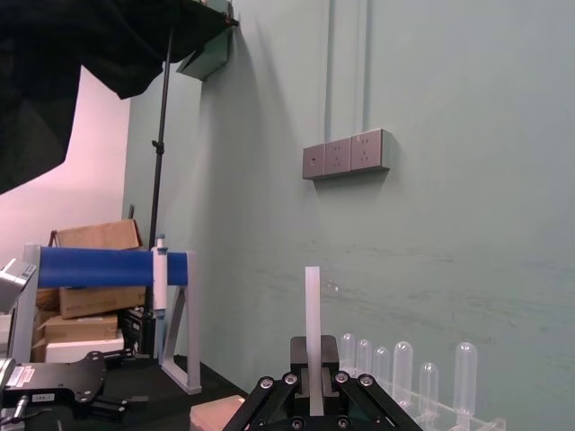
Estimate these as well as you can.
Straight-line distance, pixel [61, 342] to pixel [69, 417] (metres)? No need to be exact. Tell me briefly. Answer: As the crow flies, pixel [61, 342] to pixel [69, 417] is 1.28 m.
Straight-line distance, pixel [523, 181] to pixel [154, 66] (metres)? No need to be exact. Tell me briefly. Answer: As the crow flies, pixel [523, 181] to pixel [154, 66] is 1.34 m.
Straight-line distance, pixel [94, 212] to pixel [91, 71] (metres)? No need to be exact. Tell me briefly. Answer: As the crow flies, pixel [94, 212] to pixel [91, 71] is 1.37 m.
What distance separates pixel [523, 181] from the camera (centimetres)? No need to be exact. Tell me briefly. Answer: Along the camera's viewing axis, pixel [523, 181] is 60 cm out.
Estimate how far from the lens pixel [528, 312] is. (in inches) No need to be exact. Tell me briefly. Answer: Measured from the camera, pixel [528, 312] is 23 in away.
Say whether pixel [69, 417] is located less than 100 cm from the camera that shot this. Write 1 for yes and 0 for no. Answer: 1
